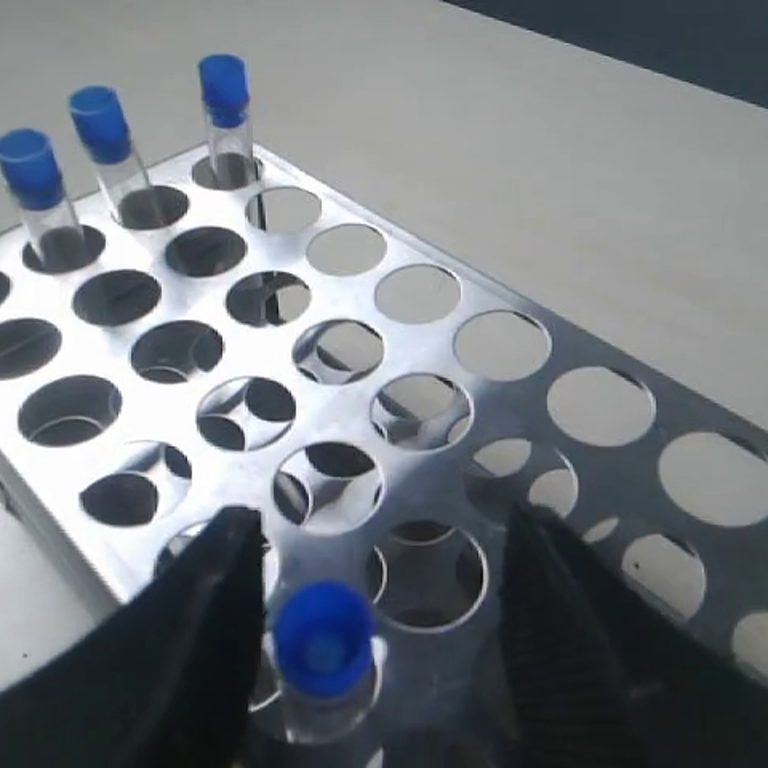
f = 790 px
If a tool must reach the blue cap at (325, 623) from the side facing the blue-capped tube at (95, 104), is that left or right, from the camera's view?
1. right
2. left
2.
Once the picture is rotated 180 degrees, which would have the smaller top-origin y pixel value, the blue cap at (325, 623) or the blue-capped tube at (95, 104)?
1. the blue-capped tube
2. the blue cap
2.
If a vertical crop line were drawn between the blue cap at (325, 623) and the blue-capped tube at (95, 104), which side, right or left, should you keep to retain the blue-capped tube at (95, 104)?
1. left
2. right
1.
If a level laser beam moves upward across the image from its bottom, which of the blue-capped tube at (95, 104) or the blue cap at (325, 623) does it cross first?
1. the blue cap
2. the blue-capped tube
1.
